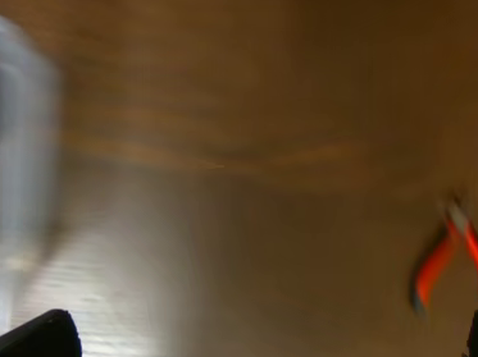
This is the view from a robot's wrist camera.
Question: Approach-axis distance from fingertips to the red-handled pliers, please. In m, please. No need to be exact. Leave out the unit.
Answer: 0.25

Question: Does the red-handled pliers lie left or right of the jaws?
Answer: right

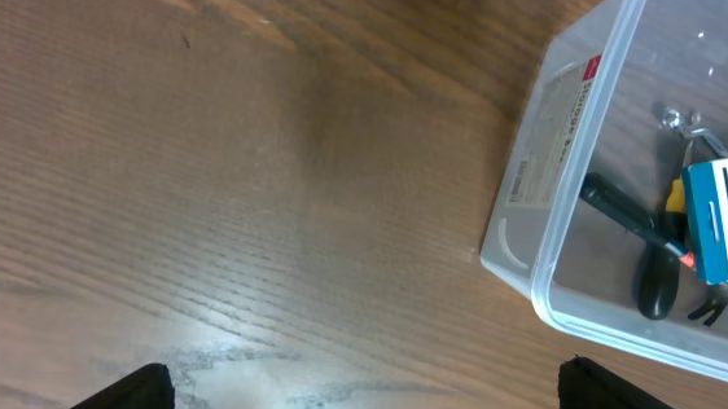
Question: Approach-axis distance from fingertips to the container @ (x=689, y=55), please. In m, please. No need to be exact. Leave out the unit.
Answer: 0.25

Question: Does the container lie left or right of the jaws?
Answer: right

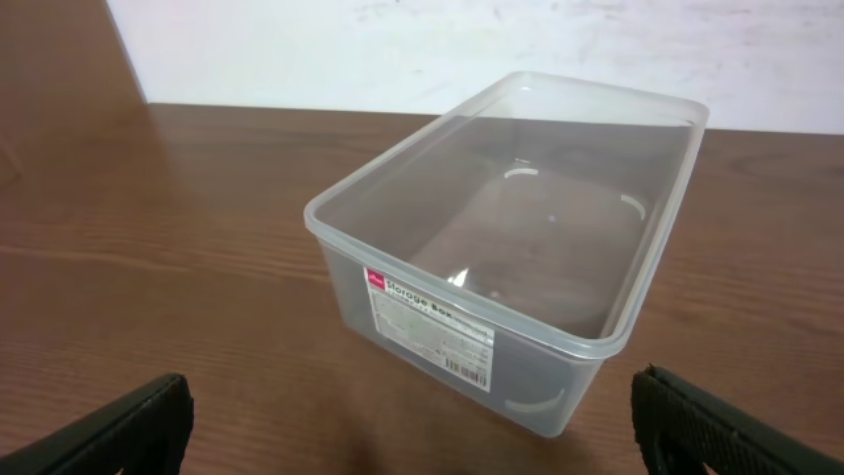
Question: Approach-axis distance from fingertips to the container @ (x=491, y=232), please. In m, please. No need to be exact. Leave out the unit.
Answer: 0.29

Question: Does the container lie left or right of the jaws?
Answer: right

